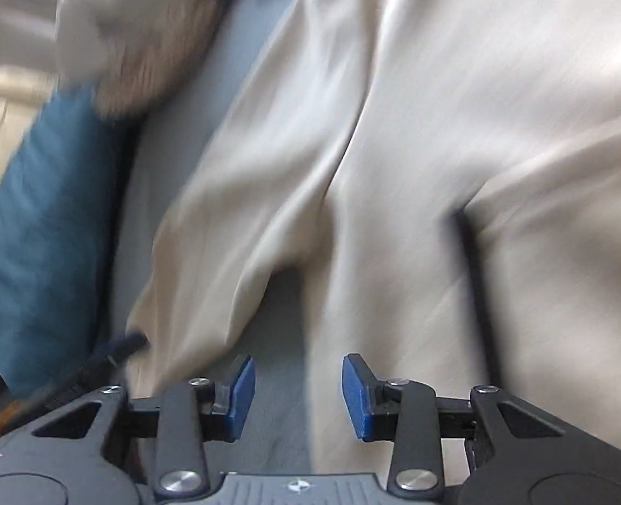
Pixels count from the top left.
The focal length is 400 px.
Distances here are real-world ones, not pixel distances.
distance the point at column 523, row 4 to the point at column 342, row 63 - 11.1 cm
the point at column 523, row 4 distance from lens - 13.2 cm
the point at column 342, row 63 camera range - 21.5 cm
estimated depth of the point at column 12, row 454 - 5.0 cm
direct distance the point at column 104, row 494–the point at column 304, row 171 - 20.1 cm
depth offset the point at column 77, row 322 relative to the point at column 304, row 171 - 35.8 cm
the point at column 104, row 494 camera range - 4.7 cm
